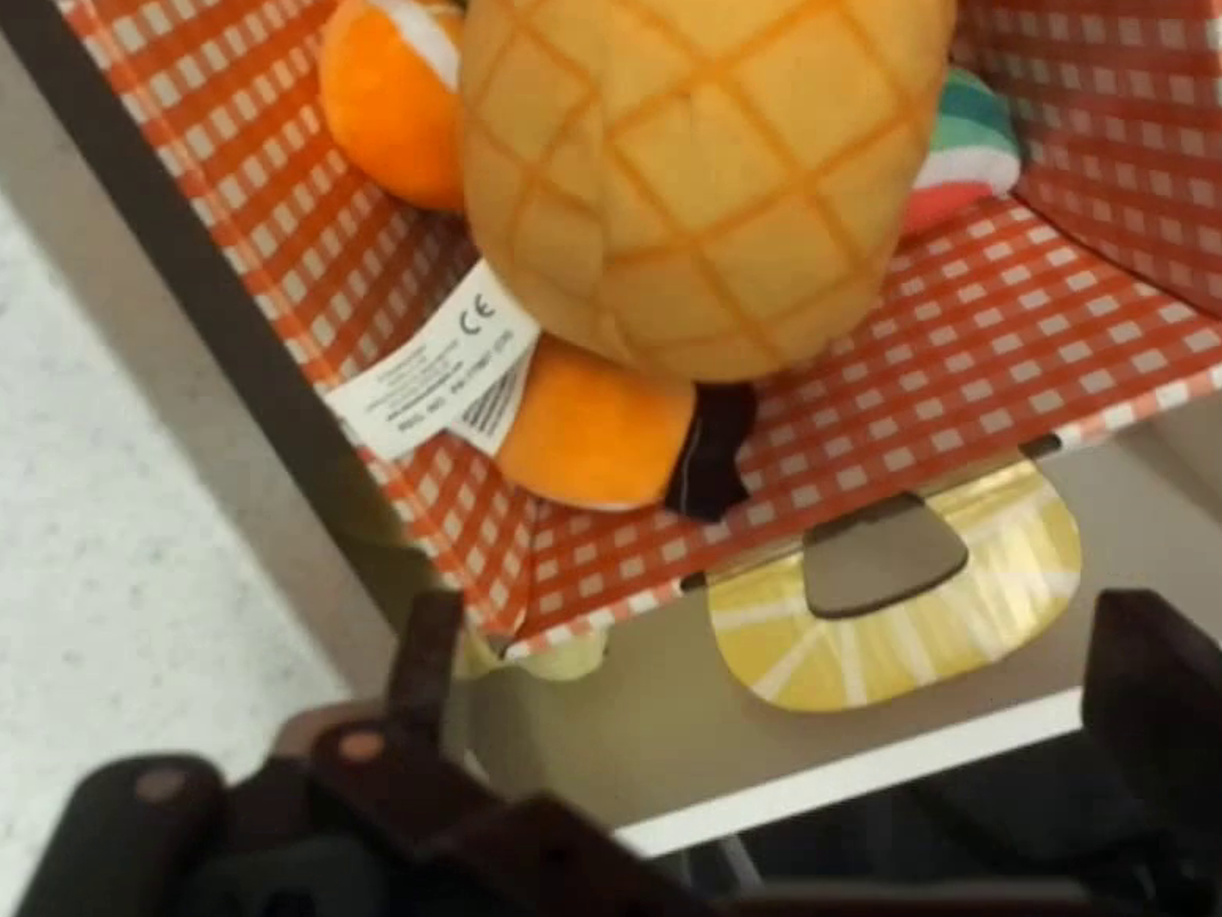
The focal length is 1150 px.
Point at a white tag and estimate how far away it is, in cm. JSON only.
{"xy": [423, 384], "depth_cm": 22.7}
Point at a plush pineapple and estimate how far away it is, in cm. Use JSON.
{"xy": [703, 54], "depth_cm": 16.1}
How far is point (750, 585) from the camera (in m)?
0.251
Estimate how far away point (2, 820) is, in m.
0.203
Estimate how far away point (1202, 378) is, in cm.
22.9
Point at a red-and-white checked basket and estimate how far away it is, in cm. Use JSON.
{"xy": [1087, 305], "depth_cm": 25.4}
